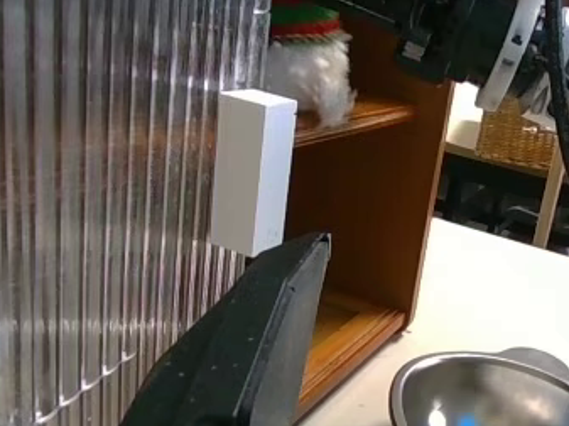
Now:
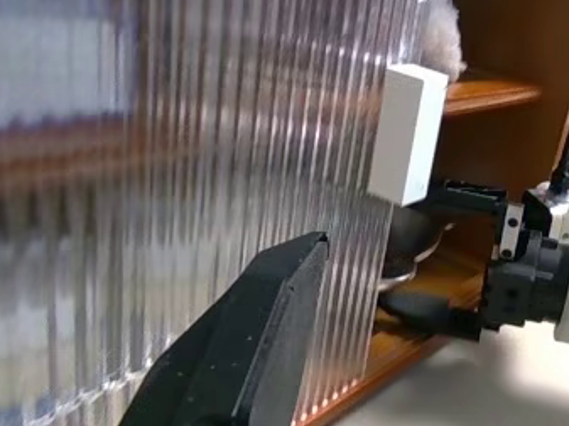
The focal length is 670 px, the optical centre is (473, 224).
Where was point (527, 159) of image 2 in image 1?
[402, 186]
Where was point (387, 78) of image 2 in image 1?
[221, 107]
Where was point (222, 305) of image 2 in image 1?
on the gripper
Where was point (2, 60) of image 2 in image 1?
out of view
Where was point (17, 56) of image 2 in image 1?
out of view
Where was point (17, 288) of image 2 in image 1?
out of view
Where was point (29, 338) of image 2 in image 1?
out of view
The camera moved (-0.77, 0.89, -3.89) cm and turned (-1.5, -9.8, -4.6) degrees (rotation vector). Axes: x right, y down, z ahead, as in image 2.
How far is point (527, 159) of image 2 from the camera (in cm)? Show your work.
Same point in image 1: (402, 186)
Lens distortion: small
Corrected for the turn = (402, 186) rotated by (1.5, 9.8, 4.6) degrees = (521, 168)
Shift in y = 168 − 159 = 9 px, too small to triangulate
Depth by eye ≈ 50.1 cm
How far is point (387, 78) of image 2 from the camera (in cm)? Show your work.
Same point in image 1: (221, 107)
Lens distortion: small
Corrected for the turn = (221, 107) rotated by (1.5, 9.8, 4.6) degrees = (354, 80)
Shift in x = 354 − 387 = -33 px
Pixels from centre = 354 − 473 = -119 px
Depth = (focal length × move right − pixels from centre × move ahead) ÷ shift = (670 × (-0.77) − (-119) × (-3.89)) ÷ (-33) = (-515.9 − 462.91) ÷ (-33) = -978.81 ÷ (-33) = 29.7 cm
